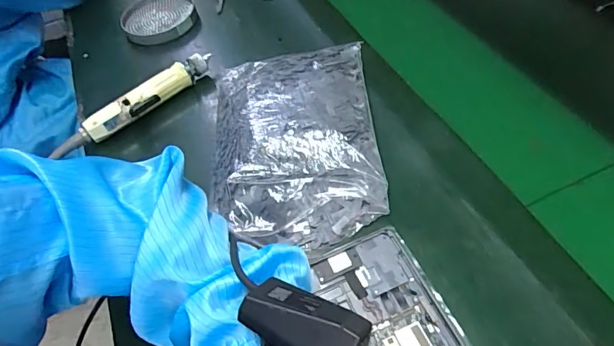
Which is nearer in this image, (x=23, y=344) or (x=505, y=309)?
(x=23, y=344)

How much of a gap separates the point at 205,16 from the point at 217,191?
37.9 centimetres

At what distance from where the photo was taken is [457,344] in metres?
0.33

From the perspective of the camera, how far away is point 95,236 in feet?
0.92

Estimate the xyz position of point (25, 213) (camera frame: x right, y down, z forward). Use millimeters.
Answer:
(-164, 24, 255)

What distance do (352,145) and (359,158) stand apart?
1.7 cm

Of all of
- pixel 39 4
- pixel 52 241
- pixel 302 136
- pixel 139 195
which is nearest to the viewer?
pixel 52 241

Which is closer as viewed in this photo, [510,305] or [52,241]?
[52,241]

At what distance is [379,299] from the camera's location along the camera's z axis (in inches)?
14.05

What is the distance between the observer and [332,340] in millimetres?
223

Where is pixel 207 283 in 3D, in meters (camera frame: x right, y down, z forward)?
(-0.060, 0.068, 0.268)

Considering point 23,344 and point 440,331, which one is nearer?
point 23,344

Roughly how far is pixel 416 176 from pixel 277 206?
14.4cm

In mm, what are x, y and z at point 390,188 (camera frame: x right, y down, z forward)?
(84, 15, 442)

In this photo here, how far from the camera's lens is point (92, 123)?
0.53m

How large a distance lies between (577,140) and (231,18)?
51.4cm

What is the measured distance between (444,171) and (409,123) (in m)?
0.09

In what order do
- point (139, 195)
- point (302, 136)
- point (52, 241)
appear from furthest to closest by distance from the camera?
1. point (302, 136)
2. point (139, 195)
3. point (52, 241)

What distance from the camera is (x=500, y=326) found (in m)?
0.35

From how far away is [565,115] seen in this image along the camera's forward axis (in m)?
0.49

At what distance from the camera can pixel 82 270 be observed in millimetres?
277

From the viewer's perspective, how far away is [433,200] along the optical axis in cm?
42.1

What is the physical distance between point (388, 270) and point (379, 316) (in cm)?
3.9
